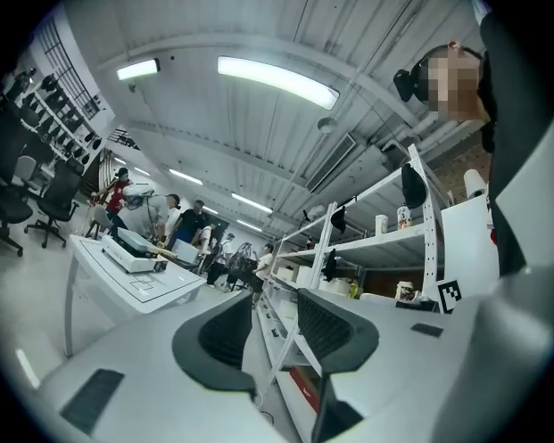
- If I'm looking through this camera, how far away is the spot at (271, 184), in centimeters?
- About 323.3 cm.
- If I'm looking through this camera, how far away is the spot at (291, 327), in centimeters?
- About 113.2 cm.
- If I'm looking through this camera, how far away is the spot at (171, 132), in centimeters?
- About 221.3 cm.
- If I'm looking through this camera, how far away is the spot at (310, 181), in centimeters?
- About 229.6 cm.
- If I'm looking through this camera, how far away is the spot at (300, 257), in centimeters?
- About 205.5 cm.
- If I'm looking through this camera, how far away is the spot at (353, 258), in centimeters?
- About 112.0 cm.
